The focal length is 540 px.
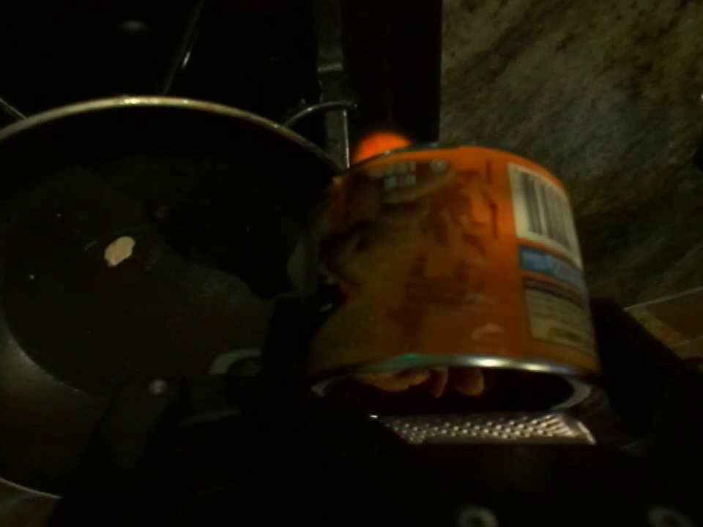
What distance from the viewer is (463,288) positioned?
0.12 meters

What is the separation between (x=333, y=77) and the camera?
25.6 centimetres

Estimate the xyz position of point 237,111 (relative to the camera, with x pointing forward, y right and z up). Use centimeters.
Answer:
(18.2, -3.9, 5.2)

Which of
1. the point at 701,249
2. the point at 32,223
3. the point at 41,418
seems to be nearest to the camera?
the point at 32,223

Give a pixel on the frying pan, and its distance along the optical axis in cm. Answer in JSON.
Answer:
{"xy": [92, 307], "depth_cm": 24.4}

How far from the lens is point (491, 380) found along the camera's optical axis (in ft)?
0.52

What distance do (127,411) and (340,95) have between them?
0.600 ft

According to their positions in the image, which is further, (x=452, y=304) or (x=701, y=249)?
(x=701, y=249)

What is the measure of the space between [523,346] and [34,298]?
0.21 metres

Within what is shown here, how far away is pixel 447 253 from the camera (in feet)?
0.41

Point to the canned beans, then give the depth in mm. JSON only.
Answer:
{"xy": [451, 264], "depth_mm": 124}

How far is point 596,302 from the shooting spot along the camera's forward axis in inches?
6.26

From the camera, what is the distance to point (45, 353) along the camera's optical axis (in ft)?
0.81

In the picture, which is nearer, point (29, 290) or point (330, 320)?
point (330, 320)

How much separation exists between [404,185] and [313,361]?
49 mm

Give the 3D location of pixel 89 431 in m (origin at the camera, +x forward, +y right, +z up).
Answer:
(0.260, -0.128, -0.082)

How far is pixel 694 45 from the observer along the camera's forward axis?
1.197ft

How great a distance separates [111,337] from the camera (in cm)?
25.5

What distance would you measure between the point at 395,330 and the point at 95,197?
0.522 ft
